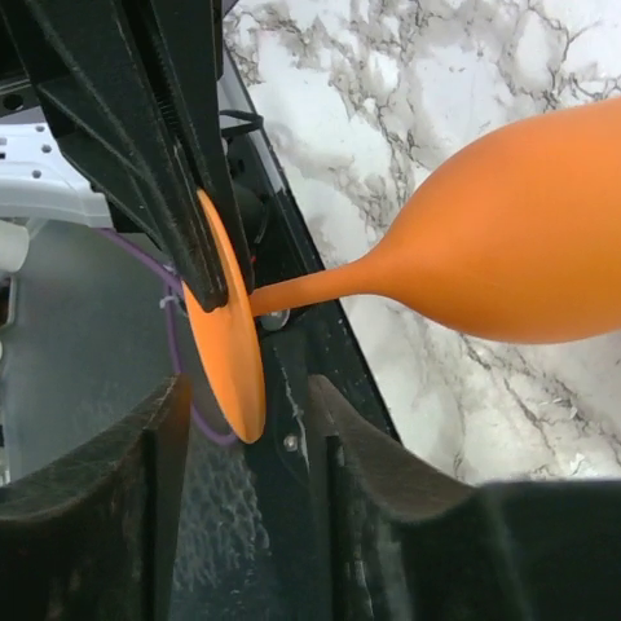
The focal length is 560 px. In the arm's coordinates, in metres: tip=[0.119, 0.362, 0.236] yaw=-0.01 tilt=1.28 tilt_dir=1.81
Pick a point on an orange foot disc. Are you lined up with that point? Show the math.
Orange foot disc: at (223, 329)
Going straight down, the gripper lands at: (249, 385)
Error right in the image ≈ -0.004 m
Error up in the image ≈ 0.015 m
Image right, in the arm's axes = (cos(yaw), sin(yaw)) = (cos(-0.01), sin(-0.01)) = (1.000, -0.010)
Image up, in the arm's axes = (-sin(yaw), cos(yaw)) = (0.010, 1.000)
Move = error right · image right + error up · image up = -0.004 · (1.000, -0.010) + 0.015 · (0.010, 1.000) = (-0.004, 0.015) m
New position = tip + move = (0.119, 0.362) + (-0.004, 0.015) = (0.115, 0.377) m
Length of the move = √((-0.004)² + 0.015²) = 0.016 m
Lined up (within 0.02 m)? 0.016 < 0.02, so yes
